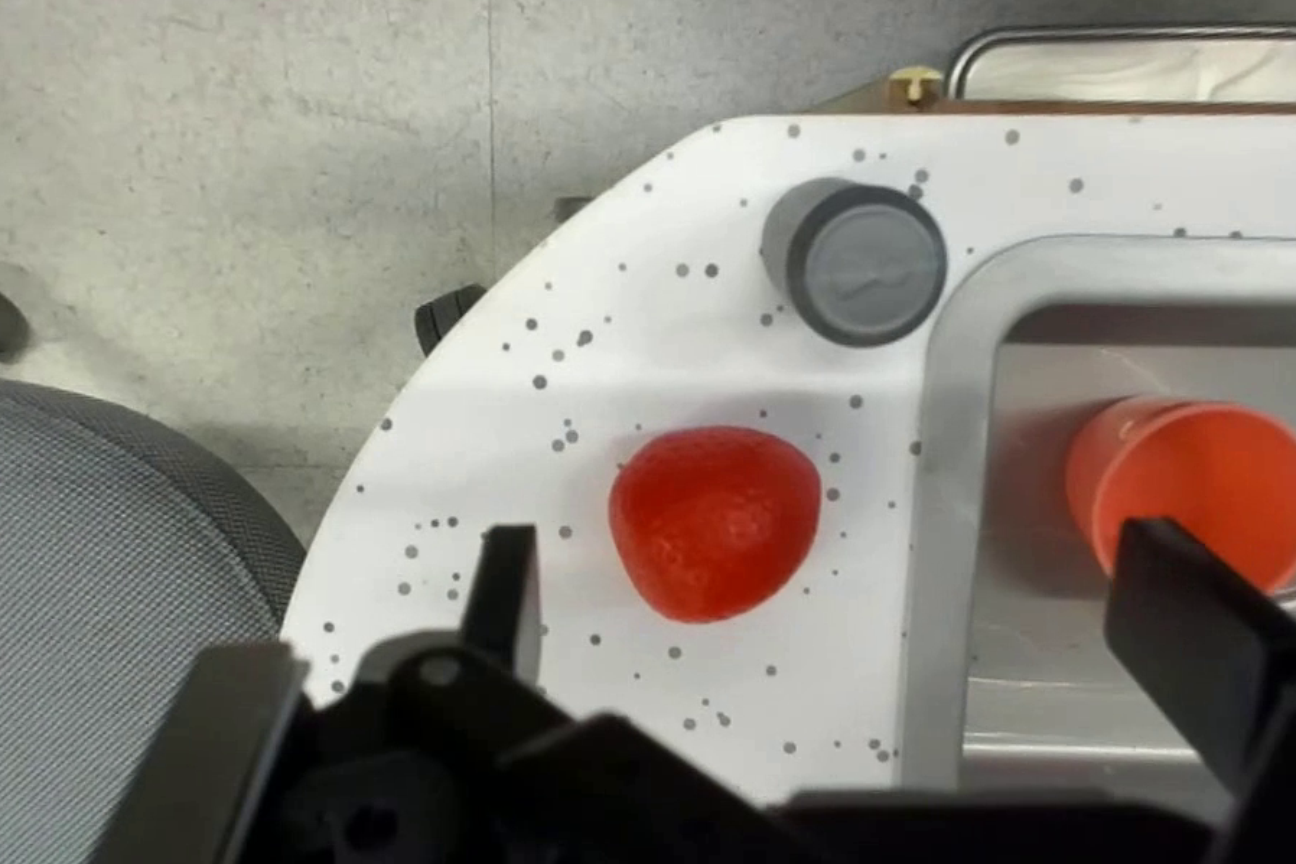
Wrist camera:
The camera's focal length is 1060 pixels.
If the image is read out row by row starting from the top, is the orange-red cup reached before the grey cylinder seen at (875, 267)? No.
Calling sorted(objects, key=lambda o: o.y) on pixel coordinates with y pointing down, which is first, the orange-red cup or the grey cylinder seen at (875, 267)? The grey cylinder.
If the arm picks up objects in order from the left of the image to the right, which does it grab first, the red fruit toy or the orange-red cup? The red fruit toy.
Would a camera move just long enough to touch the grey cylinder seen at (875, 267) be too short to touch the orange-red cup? Yes.
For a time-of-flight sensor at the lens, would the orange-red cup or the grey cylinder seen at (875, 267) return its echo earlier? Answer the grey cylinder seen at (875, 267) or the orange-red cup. The grey cylinder.
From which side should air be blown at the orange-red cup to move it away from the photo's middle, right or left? Left.
